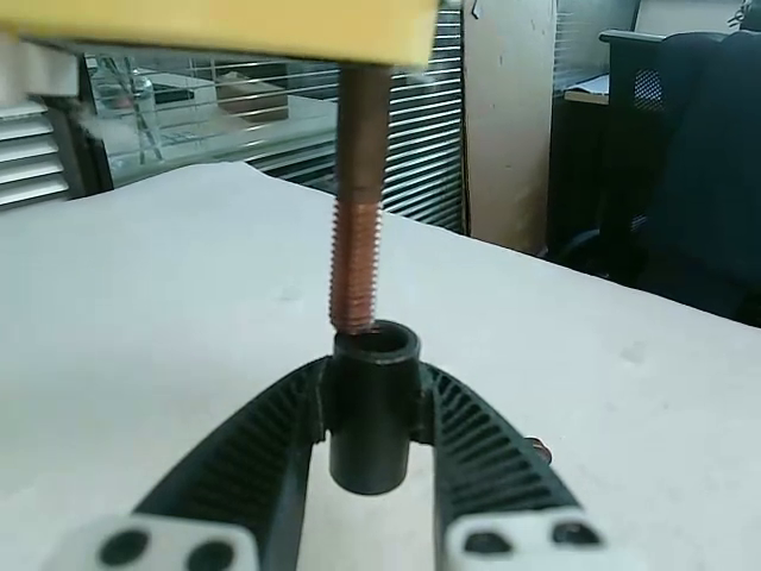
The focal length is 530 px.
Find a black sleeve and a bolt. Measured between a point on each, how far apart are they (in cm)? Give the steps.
Black sleeve: at (371, 411), depth: about 12.5 cm
Bolt: at (354, 238), depth: about 12.4 cm
Difference in the image plane: about 4.0 cm
Depth difference = 12.5 - 12.4 = 0.1 cm
Distance = sqrt(difference in the image plane^2 + depth difference^2) = sqrt(4.0^2 + 0.1^2) = 4.0 cm
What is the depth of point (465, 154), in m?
1.425
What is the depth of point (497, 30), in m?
1.349
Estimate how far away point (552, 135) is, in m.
1.709
